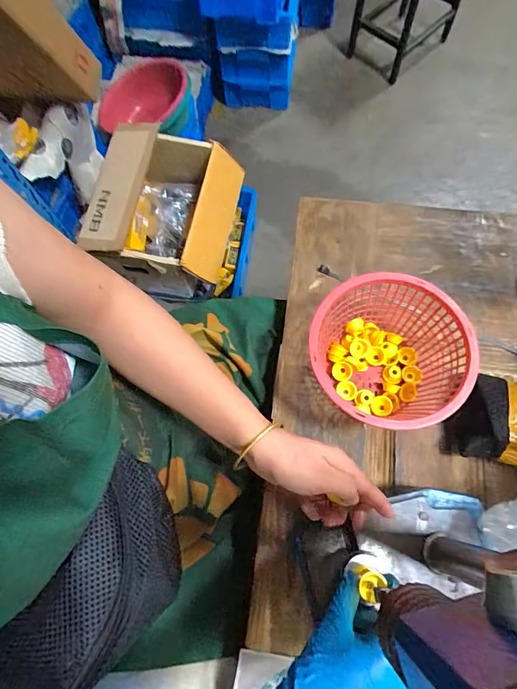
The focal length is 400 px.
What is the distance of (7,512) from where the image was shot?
0.233 metres

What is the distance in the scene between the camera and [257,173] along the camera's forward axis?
53.52 inches

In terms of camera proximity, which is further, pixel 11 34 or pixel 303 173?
pixel 303 173

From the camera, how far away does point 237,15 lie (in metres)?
1.078

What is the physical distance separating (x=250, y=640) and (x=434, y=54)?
1785 mm

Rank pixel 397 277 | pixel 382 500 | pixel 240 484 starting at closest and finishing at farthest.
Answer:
1. pixel 382 500
2. pixel 397 277
3. pixel 240 484

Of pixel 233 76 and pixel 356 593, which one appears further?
pixel 233 76

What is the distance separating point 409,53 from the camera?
140.0 centimetres

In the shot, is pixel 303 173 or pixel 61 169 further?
pixel 303 173

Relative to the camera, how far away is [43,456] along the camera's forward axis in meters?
0.251

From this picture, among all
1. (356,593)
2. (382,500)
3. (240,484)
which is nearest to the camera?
(356,593)

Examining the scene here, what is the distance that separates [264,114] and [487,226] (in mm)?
1066

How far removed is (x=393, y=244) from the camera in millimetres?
580

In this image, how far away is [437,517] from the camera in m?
0.411

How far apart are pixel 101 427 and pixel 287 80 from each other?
132.8 centimetres

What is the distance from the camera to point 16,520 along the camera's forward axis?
240 millimetres

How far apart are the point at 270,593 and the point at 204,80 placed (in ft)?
4.530

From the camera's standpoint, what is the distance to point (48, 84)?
2.504 ft

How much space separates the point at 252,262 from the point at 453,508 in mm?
997

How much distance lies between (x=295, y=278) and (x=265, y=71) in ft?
3.349

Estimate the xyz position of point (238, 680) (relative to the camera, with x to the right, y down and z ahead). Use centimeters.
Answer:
(-2.0, 34.1, 40.4)

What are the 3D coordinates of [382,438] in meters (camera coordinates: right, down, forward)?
(0.149, 0.113, 0.480)

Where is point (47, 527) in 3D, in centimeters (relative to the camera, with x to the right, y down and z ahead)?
(-13.8, 12.0, 26.1)
